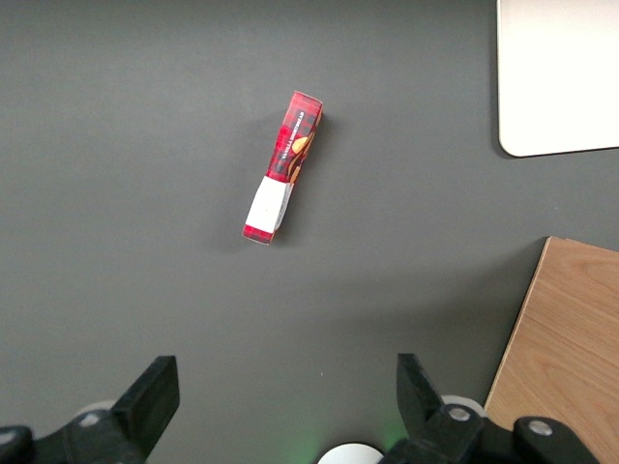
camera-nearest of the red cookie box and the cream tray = the red cookie box
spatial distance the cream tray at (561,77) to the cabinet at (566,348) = 0.41 metres
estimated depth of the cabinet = 0.53 metres
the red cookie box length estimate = 0.21 metres
